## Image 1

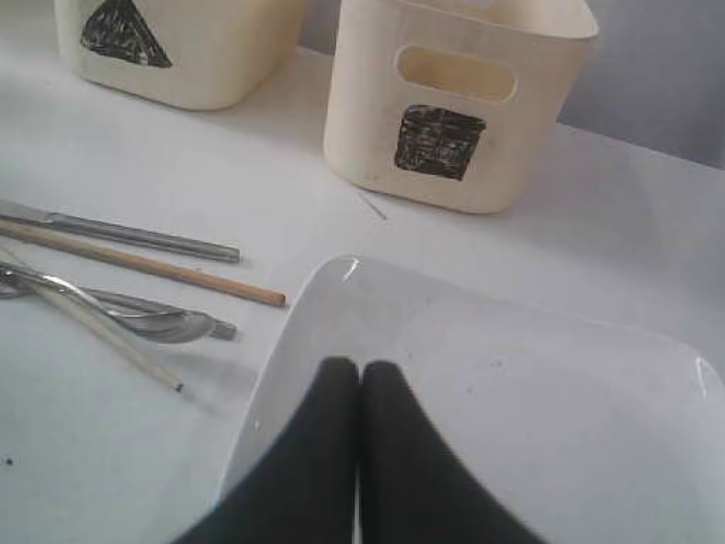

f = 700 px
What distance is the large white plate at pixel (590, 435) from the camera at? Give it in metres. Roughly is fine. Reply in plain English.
0.37 m from the camera.

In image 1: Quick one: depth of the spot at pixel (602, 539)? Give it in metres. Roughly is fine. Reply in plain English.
Roughly 0.32 m from the viewpoint.

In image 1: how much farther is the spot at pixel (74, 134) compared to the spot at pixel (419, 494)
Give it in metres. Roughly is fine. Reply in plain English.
I'd say 0.43 m.

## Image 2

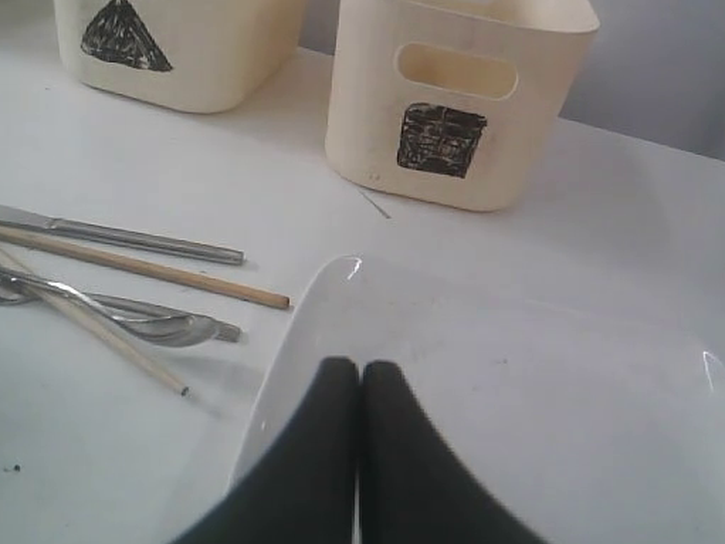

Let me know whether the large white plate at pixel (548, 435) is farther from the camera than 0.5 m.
no

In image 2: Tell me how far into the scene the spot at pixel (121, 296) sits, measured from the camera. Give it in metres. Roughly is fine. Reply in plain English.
I'd estimate 0.39 m.

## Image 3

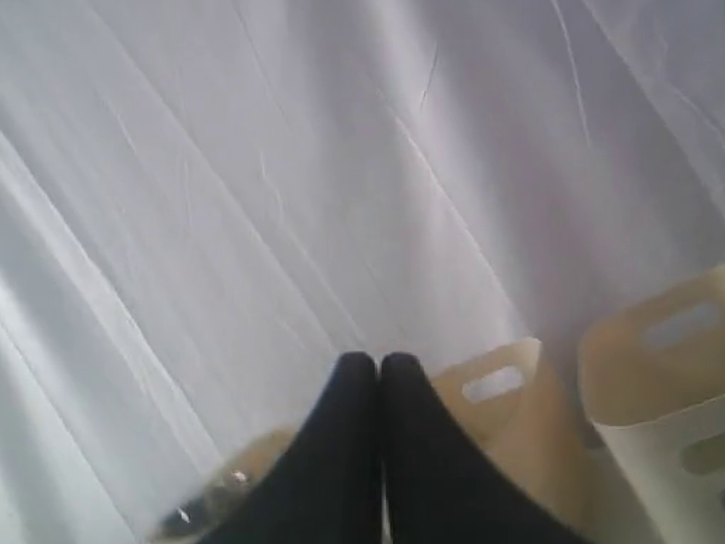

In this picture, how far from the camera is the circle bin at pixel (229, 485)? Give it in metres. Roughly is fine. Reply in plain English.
I'd estimate 0.88 m.

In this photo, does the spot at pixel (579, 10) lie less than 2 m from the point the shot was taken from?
yes

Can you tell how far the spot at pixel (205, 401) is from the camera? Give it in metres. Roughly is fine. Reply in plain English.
Roughly 1.03 m from the viewpoint.

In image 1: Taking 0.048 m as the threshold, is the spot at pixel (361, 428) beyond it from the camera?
yes

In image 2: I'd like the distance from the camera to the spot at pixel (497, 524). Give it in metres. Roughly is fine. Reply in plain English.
The depth is 0.07 m.

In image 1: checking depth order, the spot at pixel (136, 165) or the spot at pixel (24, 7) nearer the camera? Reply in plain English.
The nearer one is the spot at pixel (136, 165).

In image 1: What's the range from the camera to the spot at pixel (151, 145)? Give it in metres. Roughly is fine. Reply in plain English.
Somewhere near 0.52 m.

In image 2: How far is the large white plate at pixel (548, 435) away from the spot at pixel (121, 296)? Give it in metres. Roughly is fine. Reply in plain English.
The distance is about 0.24 m.

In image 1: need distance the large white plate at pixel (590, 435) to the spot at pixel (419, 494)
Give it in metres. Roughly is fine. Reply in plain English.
Best guess: 0.32 m.

